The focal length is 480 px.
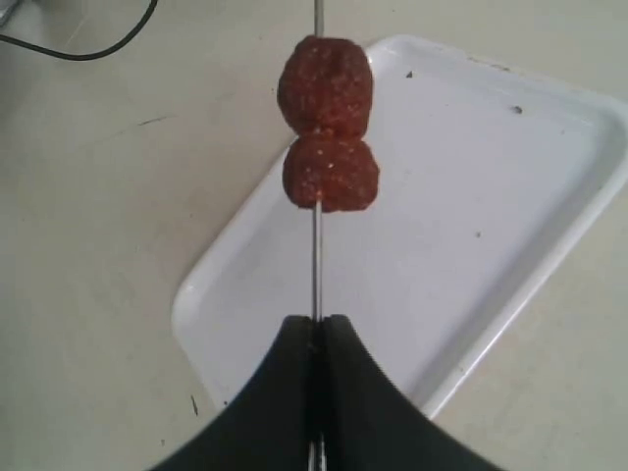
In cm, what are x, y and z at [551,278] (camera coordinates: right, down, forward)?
(11.1, 2.8, 22.5)

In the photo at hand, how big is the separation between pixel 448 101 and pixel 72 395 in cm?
35.7

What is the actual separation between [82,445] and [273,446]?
36.0 cm

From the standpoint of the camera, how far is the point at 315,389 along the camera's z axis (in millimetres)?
107

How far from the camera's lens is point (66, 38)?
0.73 meters

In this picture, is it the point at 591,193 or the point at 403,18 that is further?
the point at 403,18

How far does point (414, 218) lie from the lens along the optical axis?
27.6 centimetres

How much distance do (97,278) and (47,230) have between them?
5.29 inches

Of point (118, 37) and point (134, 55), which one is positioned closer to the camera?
point (134, 55)

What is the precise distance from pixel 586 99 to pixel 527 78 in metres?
0.03

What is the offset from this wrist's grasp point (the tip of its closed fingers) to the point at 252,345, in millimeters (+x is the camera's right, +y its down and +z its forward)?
(-39, 48, 184)

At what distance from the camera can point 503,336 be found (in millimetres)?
227

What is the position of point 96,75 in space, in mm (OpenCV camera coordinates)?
(-273, -179, 617)

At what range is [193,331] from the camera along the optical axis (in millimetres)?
338

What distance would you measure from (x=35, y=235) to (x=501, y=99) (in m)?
0.49

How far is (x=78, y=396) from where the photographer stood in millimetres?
381

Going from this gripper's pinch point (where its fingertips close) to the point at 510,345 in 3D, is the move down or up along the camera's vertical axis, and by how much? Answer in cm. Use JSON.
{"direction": "down", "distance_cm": 2.6}

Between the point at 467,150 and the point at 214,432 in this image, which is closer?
the point at 214,432

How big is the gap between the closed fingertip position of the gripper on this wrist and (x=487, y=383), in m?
0.14

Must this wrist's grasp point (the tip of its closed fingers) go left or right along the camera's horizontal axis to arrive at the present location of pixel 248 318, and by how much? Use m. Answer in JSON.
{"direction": "left", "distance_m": 0.043}

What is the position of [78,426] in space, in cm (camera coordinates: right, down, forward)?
(-17.5, 15.8, 36.7)

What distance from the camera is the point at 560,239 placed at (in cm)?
22.2

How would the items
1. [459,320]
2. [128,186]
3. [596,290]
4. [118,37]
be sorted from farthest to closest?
[118,37], [128,186], [459,320], [596,290]

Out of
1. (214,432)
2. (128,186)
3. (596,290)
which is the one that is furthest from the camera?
(128,186)

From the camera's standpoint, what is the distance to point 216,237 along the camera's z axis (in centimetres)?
36.7

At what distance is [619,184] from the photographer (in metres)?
0.22

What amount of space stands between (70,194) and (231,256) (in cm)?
27.6
